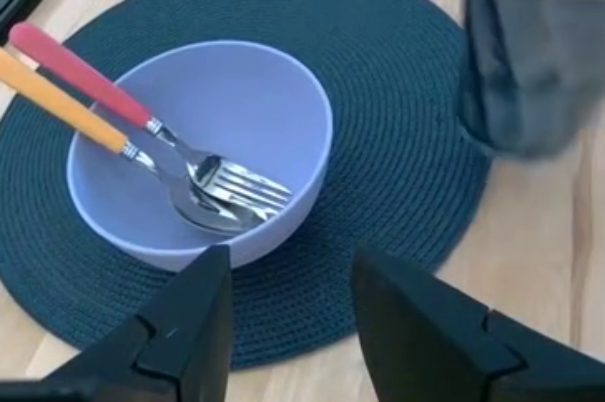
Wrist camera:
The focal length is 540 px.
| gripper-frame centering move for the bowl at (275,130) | 1 centimetre right, 4 centimetres down. |
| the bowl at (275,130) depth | 33 centimetres. |
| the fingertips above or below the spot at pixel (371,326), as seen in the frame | Above. |
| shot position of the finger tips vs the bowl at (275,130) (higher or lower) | Lower. |
